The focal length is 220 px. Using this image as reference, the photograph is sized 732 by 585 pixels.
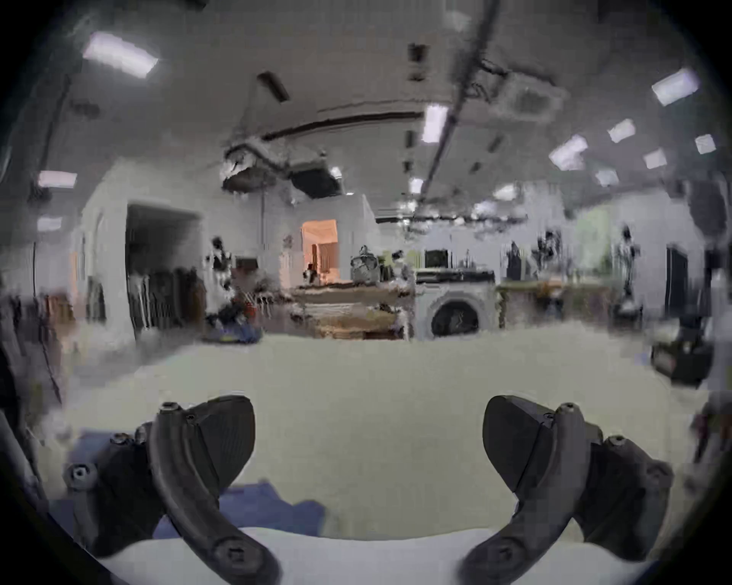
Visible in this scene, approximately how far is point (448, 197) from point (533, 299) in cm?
577.6

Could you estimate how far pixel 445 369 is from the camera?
638 mm

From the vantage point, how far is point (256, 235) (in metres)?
5.808

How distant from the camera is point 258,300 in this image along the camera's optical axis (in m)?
4.180

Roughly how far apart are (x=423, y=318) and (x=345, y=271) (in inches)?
205.22

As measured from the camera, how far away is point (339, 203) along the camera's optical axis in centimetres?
628.2

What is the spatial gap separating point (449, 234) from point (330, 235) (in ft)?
15.074

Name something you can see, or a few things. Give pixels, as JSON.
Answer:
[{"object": "blue shirt", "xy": [258, 507]}]

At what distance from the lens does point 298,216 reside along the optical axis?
6.423 metres

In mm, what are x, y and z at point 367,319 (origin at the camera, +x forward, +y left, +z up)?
(1901, -9, -233)

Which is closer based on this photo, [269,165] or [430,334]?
[430,334]

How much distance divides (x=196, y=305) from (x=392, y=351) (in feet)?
15.423

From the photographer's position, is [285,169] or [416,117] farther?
[285,169]

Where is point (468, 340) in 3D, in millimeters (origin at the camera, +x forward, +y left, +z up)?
(863, -445, -206)

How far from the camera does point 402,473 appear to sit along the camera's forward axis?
0.272 metres

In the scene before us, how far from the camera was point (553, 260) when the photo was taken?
3.190 metres

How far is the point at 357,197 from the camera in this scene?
20.490 ft

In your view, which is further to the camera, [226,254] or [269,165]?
[269,165]
